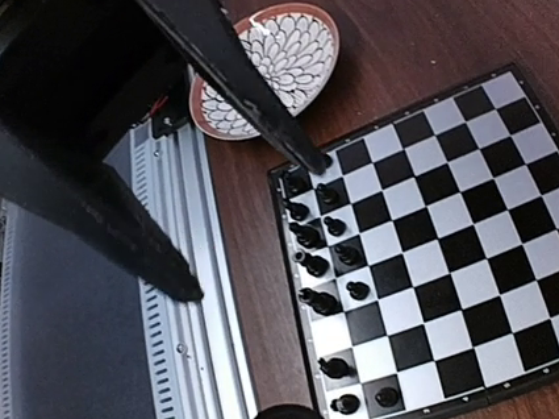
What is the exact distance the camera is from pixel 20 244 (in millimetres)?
717

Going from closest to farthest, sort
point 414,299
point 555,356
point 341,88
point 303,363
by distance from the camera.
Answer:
point 555,356 < point 414,299 < point 303,363 < point 341,88

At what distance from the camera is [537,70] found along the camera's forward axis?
37.5 centimetres

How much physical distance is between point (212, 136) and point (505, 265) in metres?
0.34

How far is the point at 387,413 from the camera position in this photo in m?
0.32

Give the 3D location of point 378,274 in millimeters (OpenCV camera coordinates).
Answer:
(83, 55, 368)

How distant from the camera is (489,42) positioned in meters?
0.41

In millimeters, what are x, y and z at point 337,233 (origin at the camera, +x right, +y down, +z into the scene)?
(52, 22, 400)

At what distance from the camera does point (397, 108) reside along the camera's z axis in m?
0.44

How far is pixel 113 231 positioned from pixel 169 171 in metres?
0.49

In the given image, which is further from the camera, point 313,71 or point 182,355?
point 313,71

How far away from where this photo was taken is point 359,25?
511mm

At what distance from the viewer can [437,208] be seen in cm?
36.3

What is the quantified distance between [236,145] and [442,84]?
0.25 meters

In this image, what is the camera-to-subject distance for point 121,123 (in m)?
0.16

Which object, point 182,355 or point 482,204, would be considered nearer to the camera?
point 482,204

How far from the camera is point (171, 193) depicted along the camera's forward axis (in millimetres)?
554

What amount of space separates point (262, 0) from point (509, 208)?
482 mm

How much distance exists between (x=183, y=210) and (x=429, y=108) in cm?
30.5

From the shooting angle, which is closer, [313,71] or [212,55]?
[212,55]

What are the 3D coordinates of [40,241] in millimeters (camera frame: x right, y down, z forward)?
(-406, 52, 683)

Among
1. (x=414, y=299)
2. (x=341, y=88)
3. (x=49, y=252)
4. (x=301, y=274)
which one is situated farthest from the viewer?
(x=49, y=252)
